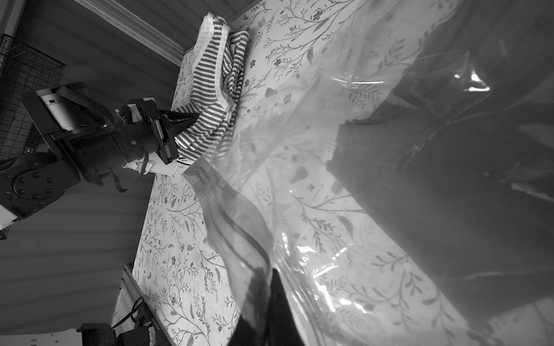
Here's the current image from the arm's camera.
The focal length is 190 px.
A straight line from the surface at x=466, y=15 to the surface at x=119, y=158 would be 43.9 centimetres long.
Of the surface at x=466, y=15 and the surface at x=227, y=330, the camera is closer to the surface at x=466, y=15.
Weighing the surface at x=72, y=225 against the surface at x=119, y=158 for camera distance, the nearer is the surface at x=119, y=158.
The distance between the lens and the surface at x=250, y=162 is 34.8 centimetres.
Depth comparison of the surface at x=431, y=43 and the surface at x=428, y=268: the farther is the surface at x=431, y=43.
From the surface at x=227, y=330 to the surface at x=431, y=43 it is 44.3 centimetres.
